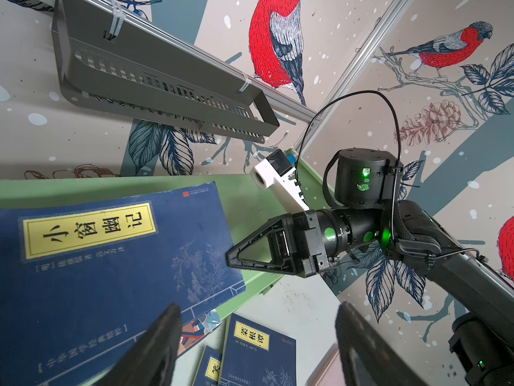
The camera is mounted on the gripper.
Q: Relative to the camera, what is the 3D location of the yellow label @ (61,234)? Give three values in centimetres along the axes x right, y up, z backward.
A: (-15.5, -3.4, -17.1)
